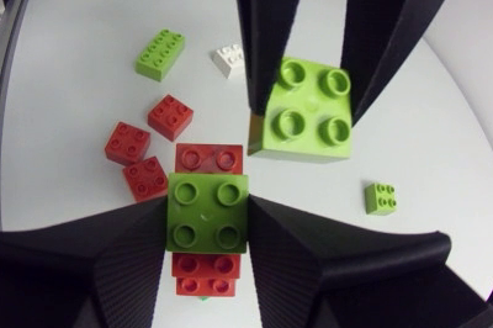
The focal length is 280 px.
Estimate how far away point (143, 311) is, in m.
0.068
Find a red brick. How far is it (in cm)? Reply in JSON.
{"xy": [211, 155], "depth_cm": 12.8}
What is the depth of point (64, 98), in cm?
26.6
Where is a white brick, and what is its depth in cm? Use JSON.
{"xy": [228, 59], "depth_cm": 31.0}
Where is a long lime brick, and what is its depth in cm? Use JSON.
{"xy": [162, 53], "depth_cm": 29.2}
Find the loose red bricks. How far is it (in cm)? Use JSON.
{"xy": [146, 179], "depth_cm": 22.1}
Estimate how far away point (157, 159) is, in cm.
23.2
